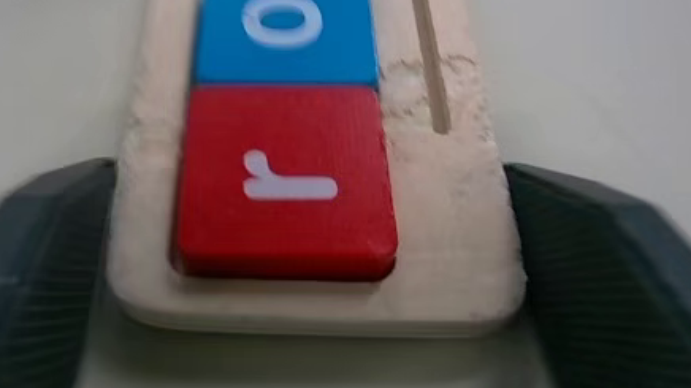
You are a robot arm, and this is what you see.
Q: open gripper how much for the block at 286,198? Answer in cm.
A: 2.9
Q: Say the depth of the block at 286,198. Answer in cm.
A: 8.6
